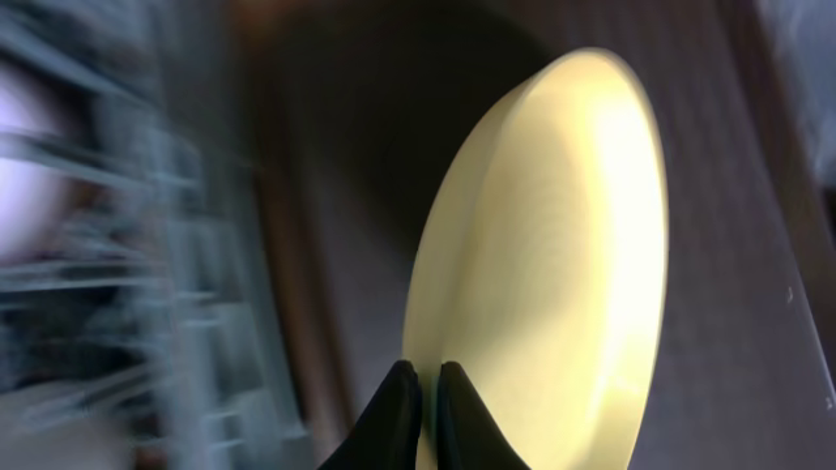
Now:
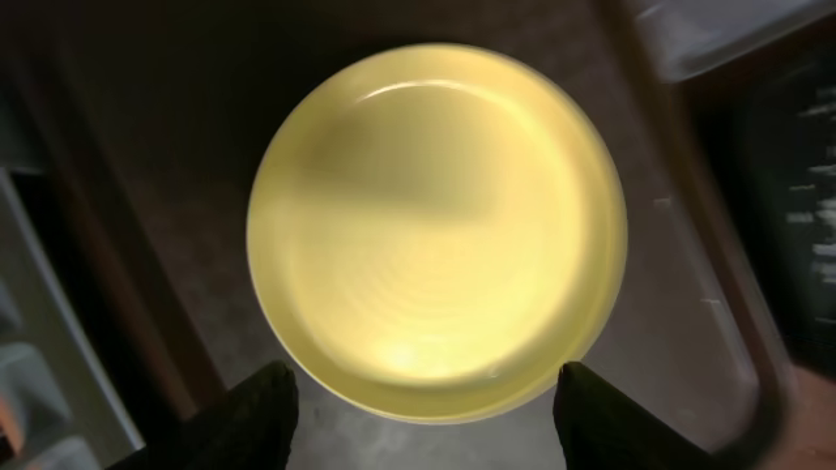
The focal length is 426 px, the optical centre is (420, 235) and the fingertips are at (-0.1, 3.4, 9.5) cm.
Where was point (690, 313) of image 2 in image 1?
[810, 419]
